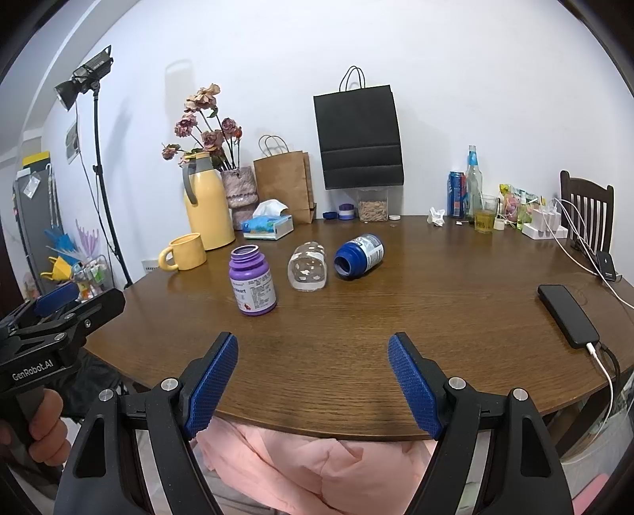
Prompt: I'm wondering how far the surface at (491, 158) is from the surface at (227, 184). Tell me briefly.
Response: Somewhere around 991 mm.

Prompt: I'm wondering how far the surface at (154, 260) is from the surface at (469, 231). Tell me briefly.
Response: Somewhere around 1556 mm.

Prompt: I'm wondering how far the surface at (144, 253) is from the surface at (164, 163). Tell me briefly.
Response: Somewhere around 598 mm.

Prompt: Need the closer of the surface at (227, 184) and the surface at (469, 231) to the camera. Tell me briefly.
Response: The surface at (469, 231) is closer to the camera.

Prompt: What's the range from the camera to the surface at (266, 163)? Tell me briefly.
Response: Its depth is about 828 mm.

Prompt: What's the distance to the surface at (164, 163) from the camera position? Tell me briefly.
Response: Somewhere near 961 mm.

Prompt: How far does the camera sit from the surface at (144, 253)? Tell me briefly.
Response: Maybe 1243 mm.

